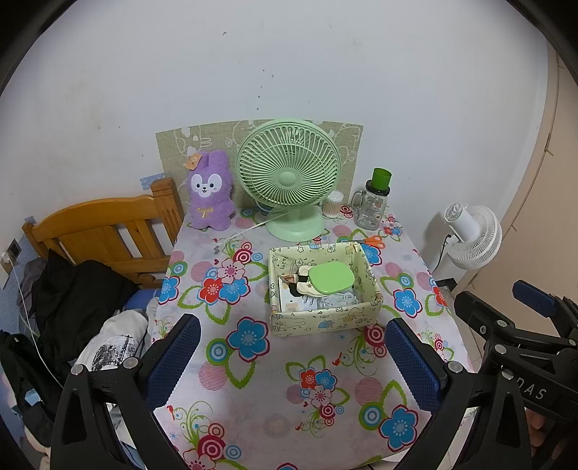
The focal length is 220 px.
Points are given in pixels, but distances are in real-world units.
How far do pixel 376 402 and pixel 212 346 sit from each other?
332mm

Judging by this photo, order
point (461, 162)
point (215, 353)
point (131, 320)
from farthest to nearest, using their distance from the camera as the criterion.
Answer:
point (461, 162)
point (131, 320)
point (215, 353)

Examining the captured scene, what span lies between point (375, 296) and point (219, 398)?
33.9 centimetres

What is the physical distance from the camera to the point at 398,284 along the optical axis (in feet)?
1.67

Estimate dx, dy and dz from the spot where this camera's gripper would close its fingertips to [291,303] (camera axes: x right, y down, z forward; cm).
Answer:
(0.1, 6.8, 30.3)

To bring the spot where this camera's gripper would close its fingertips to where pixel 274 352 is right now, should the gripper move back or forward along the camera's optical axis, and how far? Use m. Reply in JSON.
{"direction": "forward", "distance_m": 0.259}

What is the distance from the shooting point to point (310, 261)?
18.55 inches

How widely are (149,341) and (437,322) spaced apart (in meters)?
0.81

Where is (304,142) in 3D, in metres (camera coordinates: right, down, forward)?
(0.024, -0.199, 0.368)

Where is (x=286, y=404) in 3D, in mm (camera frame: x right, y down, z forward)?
(-8, 264, 319)

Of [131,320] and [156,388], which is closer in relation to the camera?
[156,388]

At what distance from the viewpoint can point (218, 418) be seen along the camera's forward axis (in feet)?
0.95

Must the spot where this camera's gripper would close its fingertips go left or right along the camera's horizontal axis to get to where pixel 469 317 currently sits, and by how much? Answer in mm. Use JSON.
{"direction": "right", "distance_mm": 112}

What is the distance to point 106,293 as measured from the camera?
634 mm

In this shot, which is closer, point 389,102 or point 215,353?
point 215,353

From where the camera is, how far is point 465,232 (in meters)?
0.66

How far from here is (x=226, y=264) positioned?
535 mm

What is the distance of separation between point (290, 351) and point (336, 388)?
113 millimetres

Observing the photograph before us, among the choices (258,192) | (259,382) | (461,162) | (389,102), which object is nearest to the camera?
(259,382)

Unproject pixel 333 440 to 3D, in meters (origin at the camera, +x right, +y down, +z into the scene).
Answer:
(0.071, 0.320, 0.271)

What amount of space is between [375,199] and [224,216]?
0.42 m

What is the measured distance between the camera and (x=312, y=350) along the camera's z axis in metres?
0.39

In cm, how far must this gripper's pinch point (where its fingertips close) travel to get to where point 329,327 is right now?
28.8

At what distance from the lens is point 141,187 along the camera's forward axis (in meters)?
0.57

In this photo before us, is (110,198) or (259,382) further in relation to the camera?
(110,198)

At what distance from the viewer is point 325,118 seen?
526mm

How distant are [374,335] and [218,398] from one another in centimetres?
32.9
